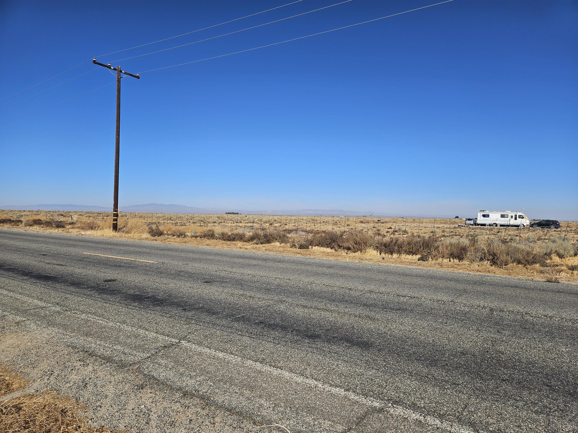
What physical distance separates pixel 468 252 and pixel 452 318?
25.9ft

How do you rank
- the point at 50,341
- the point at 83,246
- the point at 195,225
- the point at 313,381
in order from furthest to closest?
the point at 195,225 > the point at 83,246 > the point at 50,341 > the point at 313,381

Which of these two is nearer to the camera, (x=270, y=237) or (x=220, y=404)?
(x=220, y=404)

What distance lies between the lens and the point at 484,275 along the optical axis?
9.21m

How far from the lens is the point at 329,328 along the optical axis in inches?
189

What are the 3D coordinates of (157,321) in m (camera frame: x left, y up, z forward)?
(1.86, -1.49, 5.02)

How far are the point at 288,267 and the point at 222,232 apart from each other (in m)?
11.2

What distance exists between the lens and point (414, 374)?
346 cm

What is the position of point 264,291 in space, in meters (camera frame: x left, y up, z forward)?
(0.49, -1.48, 6.93)

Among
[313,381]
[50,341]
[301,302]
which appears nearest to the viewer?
[313,381]

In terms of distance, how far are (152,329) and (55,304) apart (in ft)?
7.72

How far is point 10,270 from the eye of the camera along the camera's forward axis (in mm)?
8828

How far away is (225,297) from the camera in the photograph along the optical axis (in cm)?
642

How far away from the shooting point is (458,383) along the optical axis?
129 inches

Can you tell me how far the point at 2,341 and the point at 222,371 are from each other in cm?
287

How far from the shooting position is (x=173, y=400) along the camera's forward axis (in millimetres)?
2980

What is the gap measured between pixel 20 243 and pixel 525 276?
730 inches

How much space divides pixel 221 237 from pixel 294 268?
1085 cm

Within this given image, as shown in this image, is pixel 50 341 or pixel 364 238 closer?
pixel 50 341

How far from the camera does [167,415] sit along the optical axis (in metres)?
2.78

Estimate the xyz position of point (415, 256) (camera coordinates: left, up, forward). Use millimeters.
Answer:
(-4714, -1500, 13164)

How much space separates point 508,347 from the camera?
4203 millimetres

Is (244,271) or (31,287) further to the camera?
(244,271)
